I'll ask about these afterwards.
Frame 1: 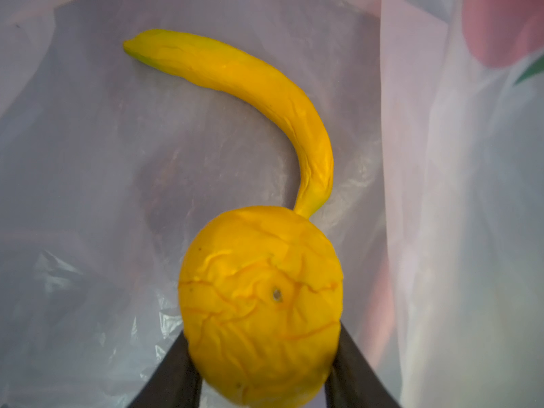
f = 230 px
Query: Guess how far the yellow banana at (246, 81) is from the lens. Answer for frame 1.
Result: Roughly 164 millimetres.
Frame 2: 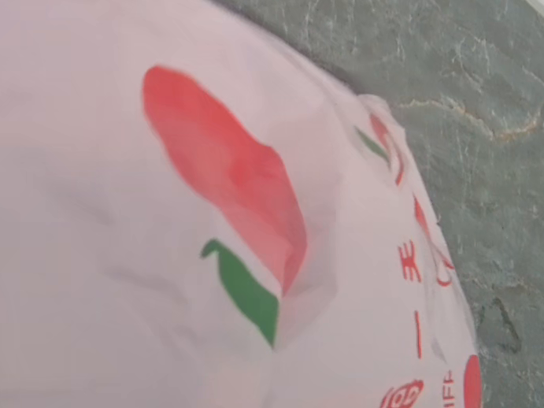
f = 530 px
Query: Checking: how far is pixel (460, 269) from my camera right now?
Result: Roughly 425 millimetres from the viewpoint.
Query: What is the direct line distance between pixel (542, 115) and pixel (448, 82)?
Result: It comes to 119 millimetres.
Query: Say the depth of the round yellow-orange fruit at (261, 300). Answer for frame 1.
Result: It's about 67 millimetres away.
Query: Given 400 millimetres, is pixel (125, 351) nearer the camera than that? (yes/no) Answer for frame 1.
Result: Yes
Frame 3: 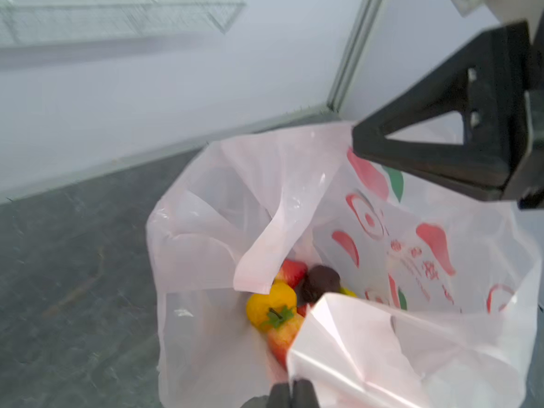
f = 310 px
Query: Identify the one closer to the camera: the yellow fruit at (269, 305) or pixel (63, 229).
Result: Looks like the yellow fruit at (269, 305).
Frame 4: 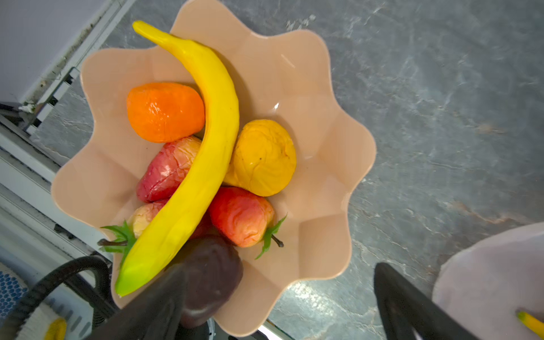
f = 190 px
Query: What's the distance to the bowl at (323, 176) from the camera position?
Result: I'd estimate 199 millimetres.
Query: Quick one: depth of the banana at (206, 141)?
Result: About 151 millimetres from the camera.
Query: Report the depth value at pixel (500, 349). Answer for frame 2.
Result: Roughly 436 millimetres from the viewpoint.
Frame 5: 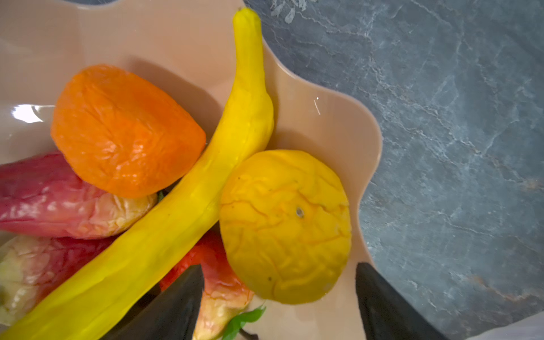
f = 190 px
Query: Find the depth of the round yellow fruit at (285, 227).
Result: Looks like 87 millimetres.
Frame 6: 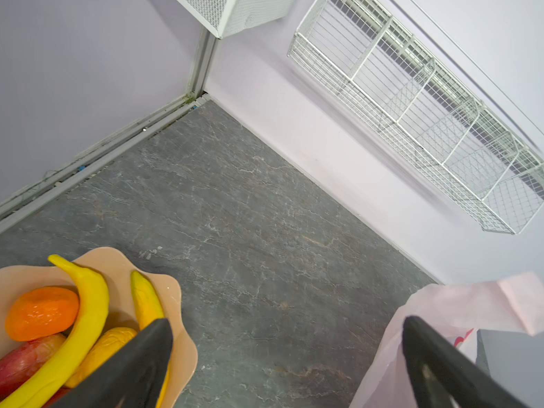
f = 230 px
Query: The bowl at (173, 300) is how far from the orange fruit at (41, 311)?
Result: Roughly 133 millimetres in a straight line.
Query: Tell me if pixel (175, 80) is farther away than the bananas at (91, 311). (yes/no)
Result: Yes
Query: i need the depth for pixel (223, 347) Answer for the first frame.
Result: It's 65 millimetres away.
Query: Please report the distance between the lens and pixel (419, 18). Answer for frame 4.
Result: 238 millimetres, roughly.
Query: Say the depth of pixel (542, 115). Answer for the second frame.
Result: Looks like 522 millimetres.
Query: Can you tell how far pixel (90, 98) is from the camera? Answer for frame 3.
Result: Roughly 500 millimetres.
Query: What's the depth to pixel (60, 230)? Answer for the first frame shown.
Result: It's about 163 millimetres away.
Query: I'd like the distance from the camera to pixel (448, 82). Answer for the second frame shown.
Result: It's about 455 millimetres away.
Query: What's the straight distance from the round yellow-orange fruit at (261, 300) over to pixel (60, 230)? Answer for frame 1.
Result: ~184 millimetres
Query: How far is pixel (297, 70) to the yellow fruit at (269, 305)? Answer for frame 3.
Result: Somewhere around 544 millimetres.
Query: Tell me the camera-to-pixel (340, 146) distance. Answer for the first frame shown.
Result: Approximately 200 millimetres.
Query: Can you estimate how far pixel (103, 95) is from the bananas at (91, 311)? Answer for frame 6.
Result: 348 millimetres or so.
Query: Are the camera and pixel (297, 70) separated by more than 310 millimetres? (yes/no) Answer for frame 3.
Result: Yes
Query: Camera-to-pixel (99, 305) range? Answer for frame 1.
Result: Somewhere near 168 millimetres.
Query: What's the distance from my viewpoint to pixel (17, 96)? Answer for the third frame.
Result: Approximately 443 millimetres.
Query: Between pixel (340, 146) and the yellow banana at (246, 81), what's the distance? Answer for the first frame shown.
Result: Estimated: 92 millimetres.
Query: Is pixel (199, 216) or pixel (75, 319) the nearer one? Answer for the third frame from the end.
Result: Closer: pixel (199, 216)
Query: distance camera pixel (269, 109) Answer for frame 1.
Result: I'd estimate 169 millimetres.
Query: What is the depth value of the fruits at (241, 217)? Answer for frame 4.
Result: Roughly 161 millimetres from the viewpoint.
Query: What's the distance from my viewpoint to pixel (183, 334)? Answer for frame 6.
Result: It's about 325 millimetres away.
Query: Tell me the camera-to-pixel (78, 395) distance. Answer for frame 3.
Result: Maybe 351 millimetres.
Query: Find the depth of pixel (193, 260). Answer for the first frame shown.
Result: Close to 72 millimetres.
